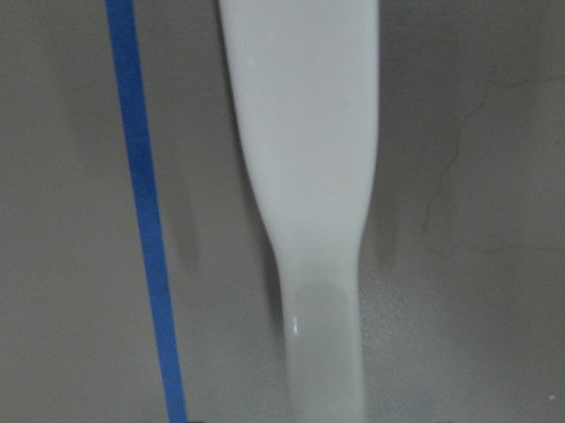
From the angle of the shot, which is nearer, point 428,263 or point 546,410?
point 428,263

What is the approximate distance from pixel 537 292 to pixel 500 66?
0.336ft

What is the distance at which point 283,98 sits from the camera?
0.145m

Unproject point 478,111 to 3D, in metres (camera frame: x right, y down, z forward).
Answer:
(0.074, -0.038, 0.156)

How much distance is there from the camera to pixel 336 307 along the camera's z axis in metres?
0.162

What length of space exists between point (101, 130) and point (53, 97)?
21 millimetres

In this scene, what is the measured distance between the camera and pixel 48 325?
198 millimetres

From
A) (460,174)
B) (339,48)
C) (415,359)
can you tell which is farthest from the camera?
(415,359)

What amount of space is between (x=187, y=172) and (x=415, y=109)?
0.094m

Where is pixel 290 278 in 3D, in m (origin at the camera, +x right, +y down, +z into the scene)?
(0.003, 0.027, 0.161)

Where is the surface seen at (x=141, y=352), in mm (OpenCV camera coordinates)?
(-70, 70, 202)

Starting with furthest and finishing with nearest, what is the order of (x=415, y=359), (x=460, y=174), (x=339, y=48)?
(x=415, y=359)
(x=460, y=174)
(x=339, y=48)

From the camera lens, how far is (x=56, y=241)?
0.181 m

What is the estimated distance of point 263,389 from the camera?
0.209 metres

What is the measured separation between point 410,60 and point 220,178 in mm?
86

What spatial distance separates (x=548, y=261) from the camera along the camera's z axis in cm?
17.8

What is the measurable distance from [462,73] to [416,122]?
24 mm

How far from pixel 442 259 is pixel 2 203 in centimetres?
19.3

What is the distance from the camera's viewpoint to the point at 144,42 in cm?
15.0

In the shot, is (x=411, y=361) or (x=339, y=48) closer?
(x=339, y=48)

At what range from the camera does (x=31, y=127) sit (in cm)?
16.3

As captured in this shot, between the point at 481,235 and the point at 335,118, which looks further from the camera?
the point at 481,235

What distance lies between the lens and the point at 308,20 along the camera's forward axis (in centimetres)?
13.8
